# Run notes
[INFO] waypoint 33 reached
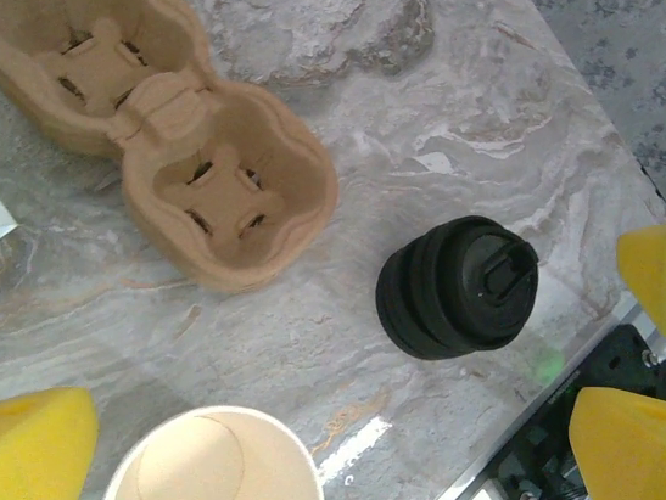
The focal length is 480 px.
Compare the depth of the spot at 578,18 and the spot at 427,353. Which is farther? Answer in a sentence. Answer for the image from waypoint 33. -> The spot at 578,18, it's more distant.
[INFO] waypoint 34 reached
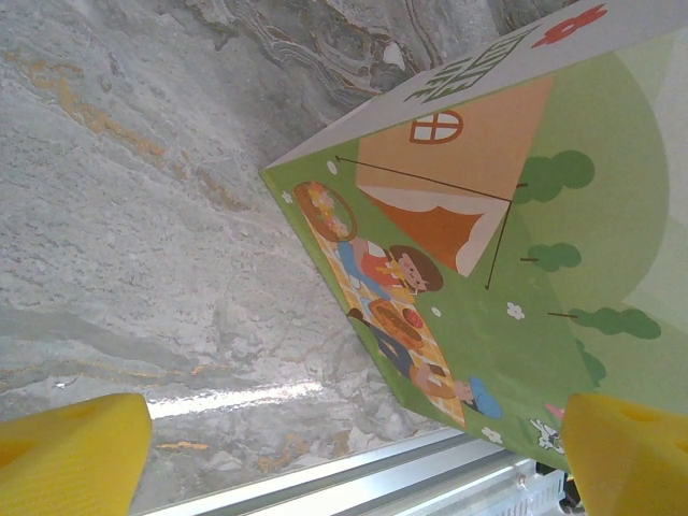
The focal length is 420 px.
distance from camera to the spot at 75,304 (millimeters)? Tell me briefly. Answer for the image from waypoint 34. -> 198 mm or so.
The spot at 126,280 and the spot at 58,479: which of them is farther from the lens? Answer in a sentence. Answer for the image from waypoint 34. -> The farther one is the spot at 126,280.
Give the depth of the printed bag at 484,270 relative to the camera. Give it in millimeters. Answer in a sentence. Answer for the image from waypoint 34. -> That's 158 mm.
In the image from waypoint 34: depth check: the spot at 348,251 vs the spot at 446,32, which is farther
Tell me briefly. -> Farther: the spot at 446,32
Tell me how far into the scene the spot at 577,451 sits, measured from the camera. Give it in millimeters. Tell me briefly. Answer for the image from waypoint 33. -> Maybe 94 mm.
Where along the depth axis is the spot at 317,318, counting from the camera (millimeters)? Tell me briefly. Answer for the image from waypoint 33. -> Approximately 336 mm.
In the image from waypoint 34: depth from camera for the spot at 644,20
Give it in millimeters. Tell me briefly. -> Roughly 102 mm from the viewpoint.
